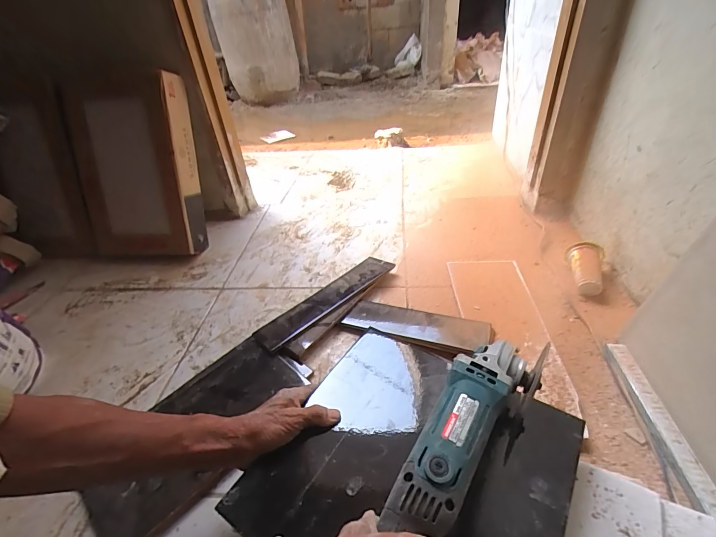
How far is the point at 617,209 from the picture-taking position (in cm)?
71.9

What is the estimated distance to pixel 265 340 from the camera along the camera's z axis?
626 mm

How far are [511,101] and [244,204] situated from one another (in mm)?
972

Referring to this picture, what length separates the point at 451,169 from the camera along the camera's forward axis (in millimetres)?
1263

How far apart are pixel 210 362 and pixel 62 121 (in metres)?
0.693

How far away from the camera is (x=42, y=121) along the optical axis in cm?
83.4

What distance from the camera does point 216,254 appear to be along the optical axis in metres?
0.878

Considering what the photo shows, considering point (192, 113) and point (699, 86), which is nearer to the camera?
point (699, 86)

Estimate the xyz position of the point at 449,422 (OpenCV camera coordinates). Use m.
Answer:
(0.090, 0.151, 0.354)

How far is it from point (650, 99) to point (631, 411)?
52.5 cm

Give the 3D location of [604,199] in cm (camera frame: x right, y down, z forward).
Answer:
(51.7, -14.6, 75.8)

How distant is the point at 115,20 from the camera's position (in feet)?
2.459

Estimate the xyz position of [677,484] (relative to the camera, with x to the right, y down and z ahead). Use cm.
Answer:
(38.2, 25.9, 43.1)

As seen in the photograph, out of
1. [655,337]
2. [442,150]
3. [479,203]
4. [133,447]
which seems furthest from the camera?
[442,150]

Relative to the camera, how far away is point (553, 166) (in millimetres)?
897

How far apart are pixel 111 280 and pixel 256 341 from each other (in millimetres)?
471

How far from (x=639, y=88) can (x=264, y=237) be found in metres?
0.850

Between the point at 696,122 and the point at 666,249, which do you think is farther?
the point at 666,249

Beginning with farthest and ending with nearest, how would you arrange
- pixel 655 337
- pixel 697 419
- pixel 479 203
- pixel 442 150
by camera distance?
pixel 442 150, pixel 479 203, pixel 655 337, pixel 697 419

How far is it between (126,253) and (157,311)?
264 millimetres

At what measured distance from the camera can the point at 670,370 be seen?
50.4cm

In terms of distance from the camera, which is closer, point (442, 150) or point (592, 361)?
point (592, 361)

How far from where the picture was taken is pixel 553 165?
2.938 ft
